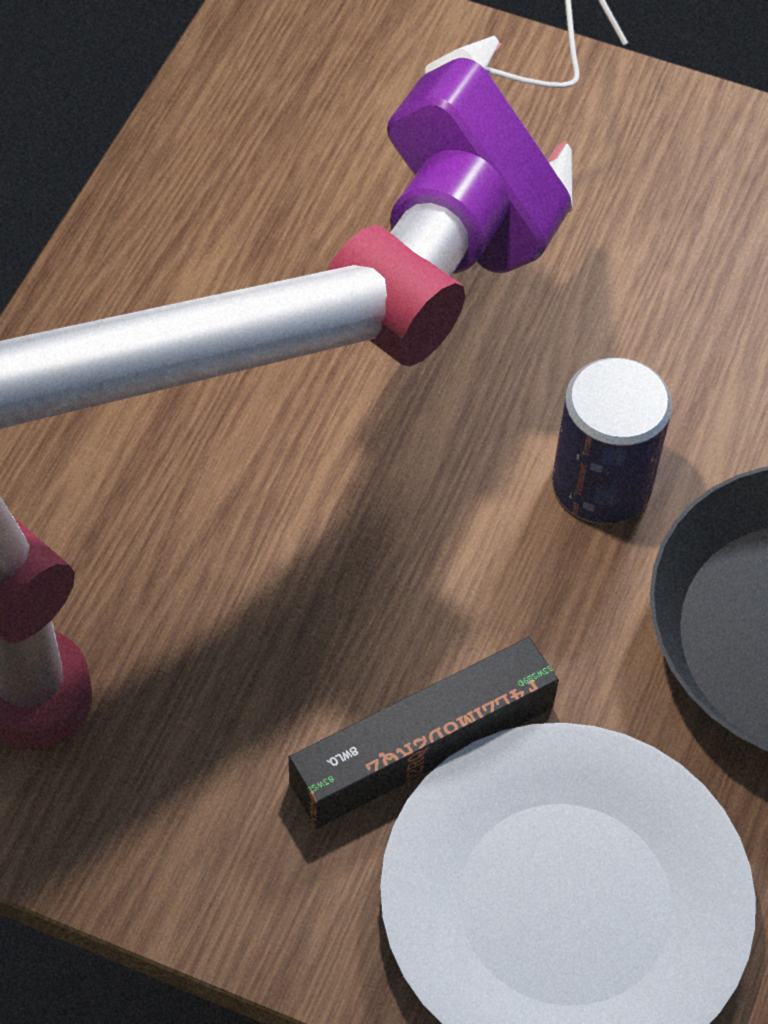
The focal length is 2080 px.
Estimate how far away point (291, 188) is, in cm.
167.9
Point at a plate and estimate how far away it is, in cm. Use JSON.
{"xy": [567, 884], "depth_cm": 135.9}
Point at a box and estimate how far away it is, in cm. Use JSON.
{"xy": [421, 731], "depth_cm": 137.3}
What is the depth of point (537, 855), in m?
1.369
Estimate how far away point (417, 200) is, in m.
1.312
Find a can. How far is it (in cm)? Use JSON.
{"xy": [611, 440], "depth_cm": 142.3}
